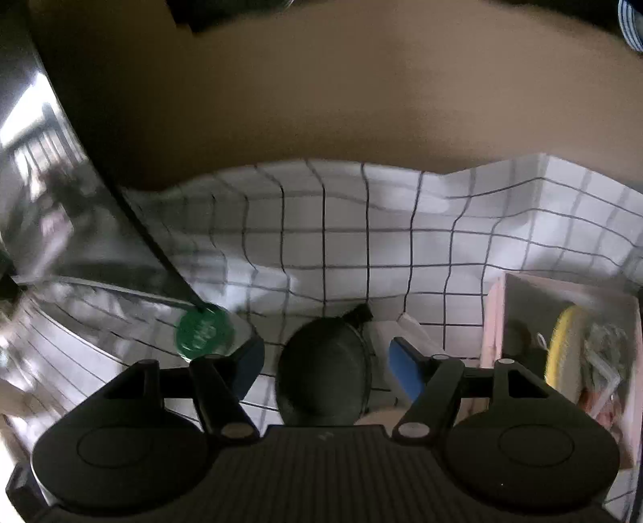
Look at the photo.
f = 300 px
distance from camera to the point at column 409, row 287: 32.4 centimeters
depth to the point at column 533, row 234: 27.1 centimeters
the point at column 562, row 151 to the point at column 278, row 44 straight line: 26.6 centimeters
